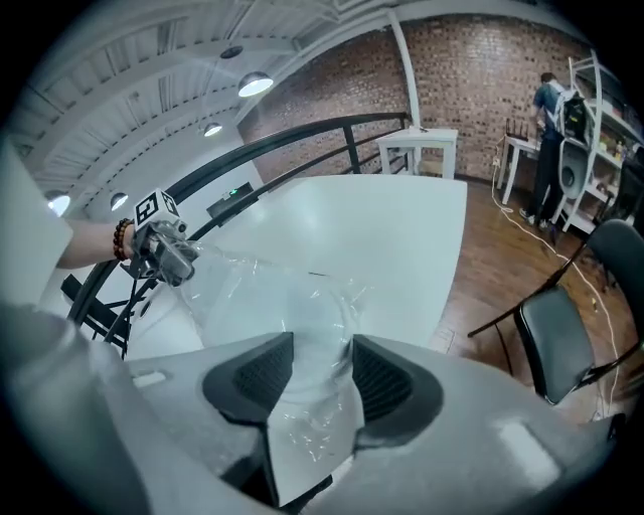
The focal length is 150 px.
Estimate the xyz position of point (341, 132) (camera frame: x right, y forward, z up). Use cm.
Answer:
(33.6, 239.1, 245.4)

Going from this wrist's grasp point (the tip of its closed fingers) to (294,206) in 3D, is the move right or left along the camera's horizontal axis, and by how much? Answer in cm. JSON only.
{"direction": "left", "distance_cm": 7.0}

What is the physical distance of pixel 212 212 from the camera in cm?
459.8

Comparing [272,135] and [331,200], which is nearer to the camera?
[331,200]

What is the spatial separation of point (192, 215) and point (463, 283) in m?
6.481

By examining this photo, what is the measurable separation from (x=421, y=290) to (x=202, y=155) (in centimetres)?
634.3

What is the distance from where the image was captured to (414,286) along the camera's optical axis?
0.139 m

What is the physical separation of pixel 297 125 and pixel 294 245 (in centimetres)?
403.6

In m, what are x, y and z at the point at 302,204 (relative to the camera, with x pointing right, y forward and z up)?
(-0.055, 0.370, 0.142)

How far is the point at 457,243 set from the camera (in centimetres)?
15.1

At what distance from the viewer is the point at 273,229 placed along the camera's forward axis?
1.061 feet

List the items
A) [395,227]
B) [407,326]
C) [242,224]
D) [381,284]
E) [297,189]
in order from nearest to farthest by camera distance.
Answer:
1. [407,326]
2. [381,284]
3. [395,227]
4. [242,224]
5. [297,189]

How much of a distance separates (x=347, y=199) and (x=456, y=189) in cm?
22.7

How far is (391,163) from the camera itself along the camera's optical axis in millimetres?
1644

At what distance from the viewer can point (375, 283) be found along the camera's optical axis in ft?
0.515

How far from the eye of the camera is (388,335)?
11.5cm

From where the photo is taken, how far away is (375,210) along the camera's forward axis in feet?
0.837

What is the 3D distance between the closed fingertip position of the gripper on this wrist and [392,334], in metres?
0.066

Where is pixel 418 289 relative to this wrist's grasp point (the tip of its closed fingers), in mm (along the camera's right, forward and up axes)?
(99, 28, 25)

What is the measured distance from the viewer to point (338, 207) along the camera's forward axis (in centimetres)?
30.3

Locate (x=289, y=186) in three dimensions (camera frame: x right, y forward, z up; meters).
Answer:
(-0.133, 0.541, 0.283)

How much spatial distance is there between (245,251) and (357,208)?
243 mm

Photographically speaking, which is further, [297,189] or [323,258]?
[297,189]

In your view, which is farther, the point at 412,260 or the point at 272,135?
the point at 272,135

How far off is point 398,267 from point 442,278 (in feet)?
0.157

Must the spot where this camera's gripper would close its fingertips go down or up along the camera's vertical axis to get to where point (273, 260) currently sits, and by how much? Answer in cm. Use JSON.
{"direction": "up", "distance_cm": 5.4}

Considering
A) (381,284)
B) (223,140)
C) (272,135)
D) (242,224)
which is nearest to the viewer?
(381,284)
